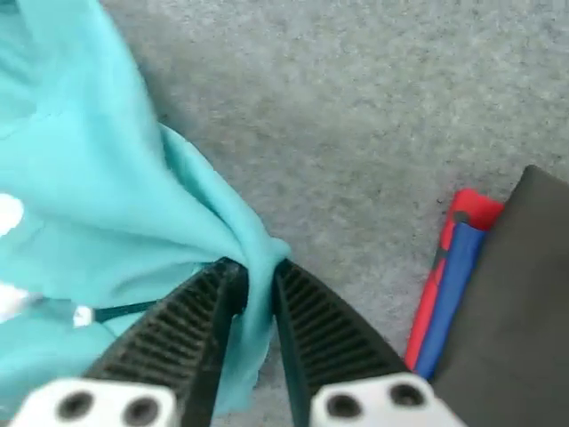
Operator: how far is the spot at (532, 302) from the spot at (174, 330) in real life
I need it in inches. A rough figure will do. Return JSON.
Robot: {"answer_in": 8}
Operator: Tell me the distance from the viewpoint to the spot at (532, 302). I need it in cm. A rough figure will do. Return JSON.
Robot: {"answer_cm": 21}
